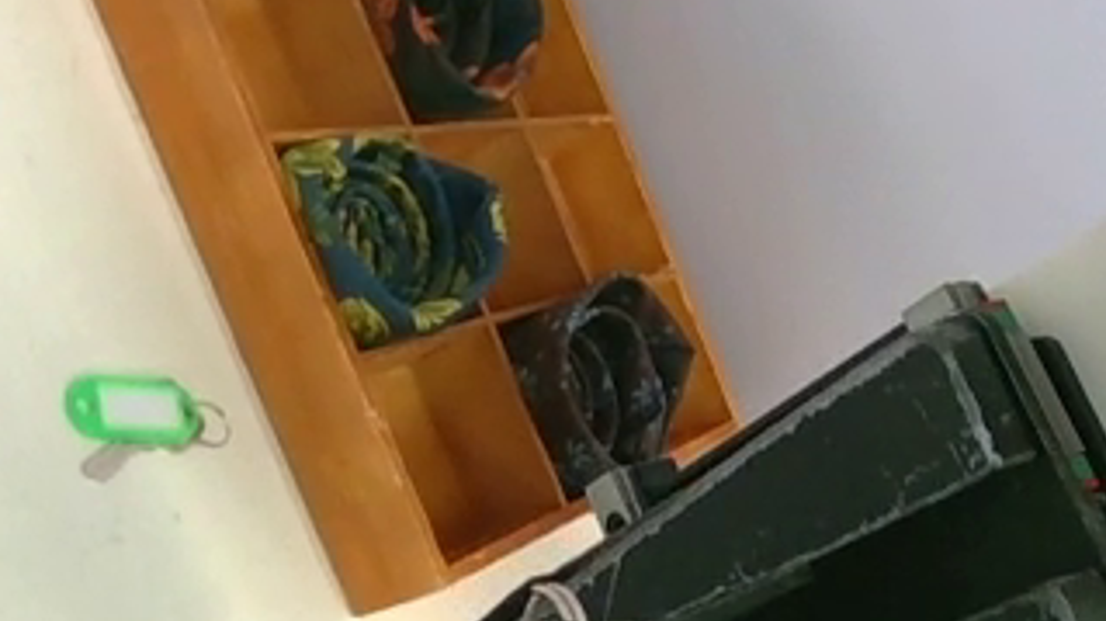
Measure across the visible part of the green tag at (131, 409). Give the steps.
Real size ≈ 4.9 cm
Endpoints: (63, 405), (202, 415)
Size in the image = √((202 - 63)² + (415 - 405)²) = 139 px
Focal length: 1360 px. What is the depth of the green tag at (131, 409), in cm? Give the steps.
Depth = focal length × real size / size in the image = 1360 × 4.9 / 139 = 47.9 cm
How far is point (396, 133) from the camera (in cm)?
53.4
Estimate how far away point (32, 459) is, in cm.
42.3
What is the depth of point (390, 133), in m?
0.529
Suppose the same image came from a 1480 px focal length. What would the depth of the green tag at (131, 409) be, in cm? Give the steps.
Depth = focal length × real size / size in the image = 1480 × 4.9 / 139 = 52.2 cm
